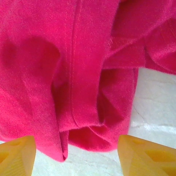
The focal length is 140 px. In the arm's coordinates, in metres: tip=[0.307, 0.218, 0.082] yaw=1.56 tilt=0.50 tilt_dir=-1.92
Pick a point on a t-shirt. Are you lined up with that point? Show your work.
T-shirt: at (68, 73)
Where the gripper would land: (93, 121)
Error right in the picture ≈ -0.022 m
Error up in the picture ≈ 0.039 m
Picture right, in the arm's axes = (cos(yaw), sin(yaw)) = (cos(1.56), sin(1.56)) = (0.011, 1.000)
Picture up, in the arm's axes = (-sin(yaw), cos(yaw)) = (-1.000, 0.011)
Move = error right · picture right + error up · picture up = -0.022 · (0.011, 1.000) + 0.039 · (-1.000, 0.011) = (-0.039, -0.022) m
New position = tip + move = (0.307, 0.218) + (-0.039, -0.022) = (0.268, 0.196) m
Length of the move = √((-0.039)² + (-0.022)²) = 0.045 m
Lined up (within 0.02 m)? 0.045 ≥ 0.02, so no
